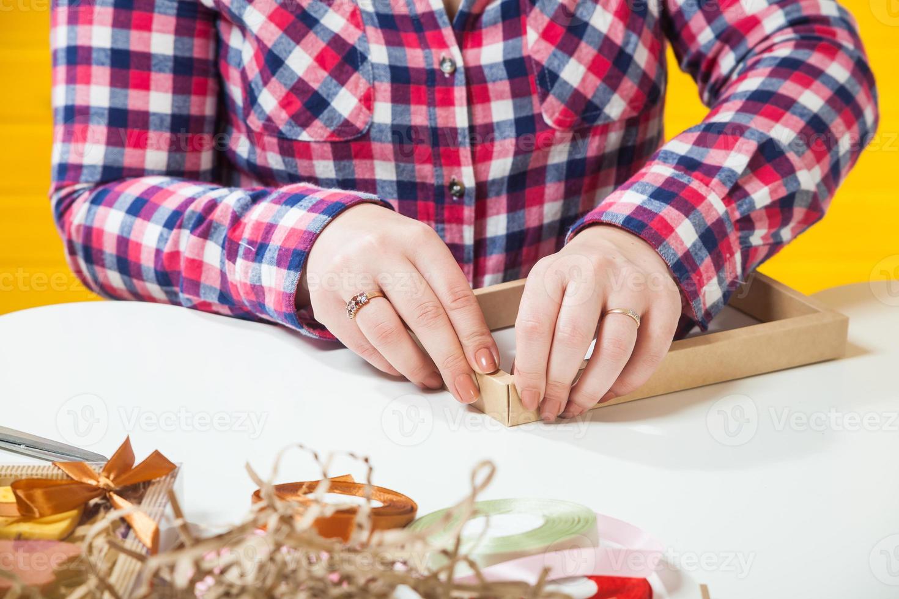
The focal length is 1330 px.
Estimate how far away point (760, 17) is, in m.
1.254
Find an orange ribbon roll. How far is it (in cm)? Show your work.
Pixel: (346, 516)
Edges: (252, 495), (414, 514)
Size in the image = √((414 − 252)² + (514 − 495)²) = 163 px
True size ≈ 9.2 cm
Depth = focal length × true size / size in the image = 1330 × 9.2 / 163 = 75.1 cm
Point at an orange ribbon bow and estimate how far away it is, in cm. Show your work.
Pixel: (95, 488)
Edges: (13, 493), (173, 468)
Size in the image = √((173 − 13)² + (493 − 468)²) = 162 px
True size ≈ 8.7 cm
Depth = focal length × true size / size in the image = 1330 × 8.7 / 162 = 71.4 cm
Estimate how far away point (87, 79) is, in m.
1.224
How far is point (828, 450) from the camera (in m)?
0.840
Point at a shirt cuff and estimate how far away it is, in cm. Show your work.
Pixel: (678, 235)
Edges: (629, 181), (730, 292)
Size in the image = √((730 − 629)² + (292 − 181)²) = 150 px
True size ≈ 11.6 cm
Depth = focal length × true size / size in the image = 1330 × 11.6 / 150 = 102.9 cm
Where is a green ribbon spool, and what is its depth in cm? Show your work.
Pixel: (516, 544)
Edges: (413, 530), (595, 522)
Size in the image = √((595 − 413)² + (530 − 522)²) = 182 px
True size ≈ 9.8 cm
Depth = focal length × true size / size in the image = 1330 × 9.8 / 182 = 71.6 cm
